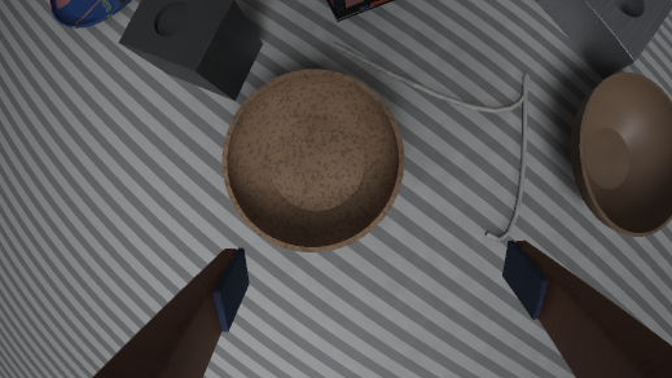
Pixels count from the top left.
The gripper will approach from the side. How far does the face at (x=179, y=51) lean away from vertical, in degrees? 90°
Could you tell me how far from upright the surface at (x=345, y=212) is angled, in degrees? 50°
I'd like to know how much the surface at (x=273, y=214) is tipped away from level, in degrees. 48°
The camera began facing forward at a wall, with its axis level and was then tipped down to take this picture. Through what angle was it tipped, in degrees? 86°
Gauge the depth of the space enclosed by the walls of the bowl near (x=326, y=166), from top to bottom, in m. 0.03 m
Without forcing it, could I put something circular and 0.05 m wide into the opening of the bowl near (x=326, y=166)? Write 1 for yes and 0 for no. 1
